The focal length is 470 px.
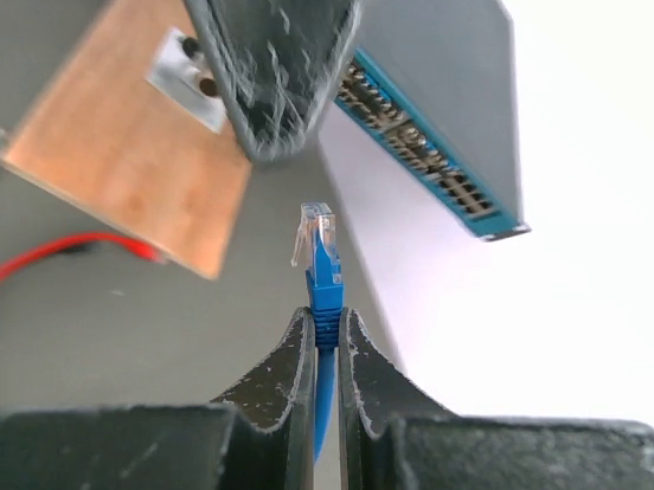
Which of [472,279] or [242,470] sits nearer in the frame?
[242,470]

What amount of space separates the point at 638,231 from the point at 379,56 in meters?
0.420

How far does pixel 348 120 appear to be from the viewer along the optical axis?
2.366 ft

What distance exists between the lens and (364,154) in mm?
720

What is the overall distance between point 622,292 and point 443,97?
0.380m

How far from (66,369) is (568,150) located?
578 mm

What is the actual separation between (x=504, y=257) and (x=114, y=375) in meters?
0.492

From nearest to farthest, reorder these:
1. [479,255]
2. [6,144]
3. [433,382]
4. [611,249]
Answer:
1. [6,144]
2. [611,249]
3. [479,255]
4. [433,382]

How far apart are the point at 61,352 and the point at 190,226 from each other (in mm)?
178

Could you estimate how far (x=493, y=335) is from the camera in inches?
25.99

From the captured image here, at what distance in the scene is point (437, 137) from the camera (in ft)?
1.085

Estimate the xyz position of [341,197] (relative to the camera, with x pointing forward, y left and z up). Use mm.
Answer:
(757, -25, 78)

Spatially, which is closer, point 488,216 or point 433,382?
point 488,216

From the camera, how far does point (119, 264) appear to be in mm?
446

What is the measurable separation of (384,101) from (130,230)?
285 mm

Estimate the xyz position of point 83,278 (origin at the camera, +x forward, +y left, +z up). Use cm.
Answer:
(41.8, 21.7, -3.0)

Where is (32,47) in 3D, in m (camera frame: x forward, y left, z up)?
(0.443, 0.276, 0.185)

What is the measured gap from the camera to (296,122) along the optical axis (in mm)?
89

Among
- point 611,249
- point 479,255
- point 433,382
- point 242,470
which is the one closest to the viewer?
point 242,470

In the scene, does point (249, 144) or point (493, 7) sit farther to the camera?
point (493, 7)

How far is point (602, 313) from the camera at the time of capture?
1.871 feet

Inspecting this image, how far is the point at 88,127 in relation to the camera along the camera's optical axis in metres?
0.453

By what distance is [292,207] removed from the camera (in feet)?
2.159
